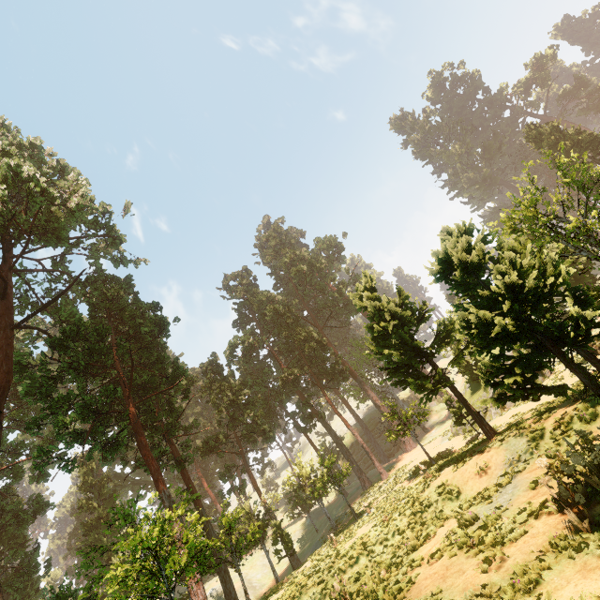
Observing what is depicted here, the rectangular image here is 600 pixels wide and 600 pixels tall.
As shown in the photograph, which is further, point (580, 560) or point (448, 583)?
point (448, 583)

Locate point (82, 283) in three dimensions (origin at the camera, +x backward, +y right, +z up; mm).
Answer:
(-27141, -19719, 1484)

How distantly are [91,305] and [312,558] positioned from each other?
2691cm

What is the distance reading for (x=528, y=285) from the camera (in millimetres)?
5969

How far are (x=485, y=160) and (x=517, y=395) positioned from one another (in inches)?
3275

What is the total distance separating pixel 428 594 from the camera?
23.4ft

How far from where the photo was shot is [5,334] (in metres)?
22.6

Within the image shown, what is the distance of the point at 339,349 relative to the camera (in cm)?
6056

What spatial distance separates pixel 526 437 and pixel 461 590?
7.20m

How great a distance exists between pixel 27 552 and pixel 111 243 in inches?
1543

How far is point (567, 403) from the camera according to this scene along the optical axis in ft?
39.0

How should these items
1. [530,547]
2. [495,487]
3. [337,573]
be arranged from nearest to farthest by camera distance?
[530,547] → [495,487] → [337,573]

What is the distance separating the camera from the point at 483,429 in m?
15.1

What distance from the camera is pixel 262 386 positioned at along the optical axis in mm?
39531

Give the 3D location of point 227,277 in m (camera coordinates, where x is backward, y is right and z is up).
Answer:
(-50.47, -12.22, 3.71)

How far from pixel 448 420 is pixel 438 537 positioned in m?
32.8

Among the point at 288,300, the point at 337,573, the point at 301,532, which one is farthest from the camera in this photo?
the point at 288,300

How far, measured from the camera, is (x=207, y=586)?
38.9m

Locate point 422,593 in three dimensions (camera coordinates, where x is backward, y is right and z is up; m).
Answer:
(-7.47, 3.05, -7.32)

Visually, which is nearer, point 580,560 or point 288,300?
point 580,560

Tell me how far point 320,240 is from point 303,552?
1785 inches

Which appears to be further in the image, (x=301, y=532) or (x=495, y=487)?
(x=301, y=532)

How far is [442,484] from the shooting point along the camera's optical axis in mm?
13016
